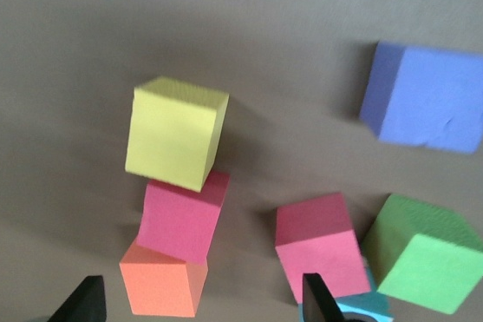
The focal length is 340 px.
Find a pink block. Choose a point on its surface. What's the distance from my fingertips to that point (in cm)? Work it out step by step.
Where the fingertips would meet: pixel (204, 278), depth ≈ 16.4 cm
Pink block: pixel (316, 241), depth ≈ 25.0 cm
Forward = object depth − fingertip depth = 25.0 − 16.4 = 8.6 cm
Right of the fingertips ≈ 7.8 cm
Down from the fingertips ≈ 0.4 cm
Straight-line distance = √(forward² + right² + down²) = √(8.6² + 7.8² + 0.4²) = 11.6 cm
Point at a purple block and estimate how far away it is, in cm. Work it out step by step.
Pixel: (431, 98)
Opposite edges: (425, 145), (437, 48)
Size in pixels = √((437 − 425)² + (145 − 48)²) = 98 px
True size ≈ 5.9 cm
Distance = focal length × true size / size in pixels = 340 × 5.9 / 98 = 20.5 cm
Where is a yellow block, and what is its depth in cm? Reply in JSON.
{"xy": [177, 115], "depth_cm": 22.7}
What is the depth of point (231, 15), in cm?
25.4
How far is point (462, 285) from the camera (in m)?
0.244
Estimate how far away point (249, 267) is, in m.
0.339
